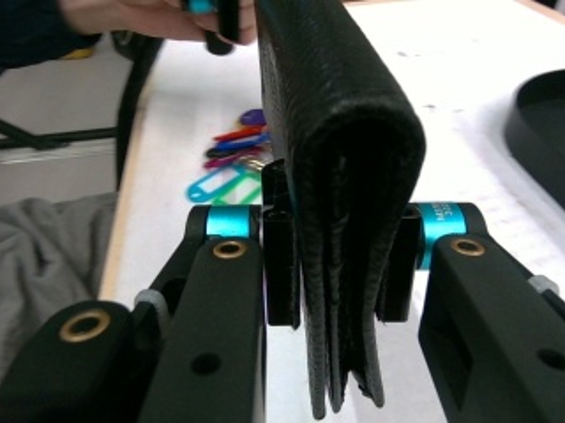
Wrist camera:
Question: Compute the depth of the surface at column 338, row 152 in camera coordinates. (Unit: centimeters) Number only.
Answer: 5.9

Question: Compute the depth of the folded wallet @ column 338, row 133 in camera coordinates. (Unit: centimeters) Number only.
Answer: 5.7

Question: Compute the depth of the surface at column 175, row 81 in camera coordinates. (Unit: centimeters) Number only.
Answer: 41.1

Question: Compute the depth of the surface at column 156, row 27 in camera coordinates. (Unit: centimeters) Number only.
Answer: 33.6

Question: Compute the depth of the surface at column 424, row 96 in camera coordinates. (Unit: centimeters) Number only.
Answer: 35.8

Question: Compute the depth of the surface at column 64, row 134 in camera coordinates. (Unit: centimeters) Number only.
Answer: 151.9

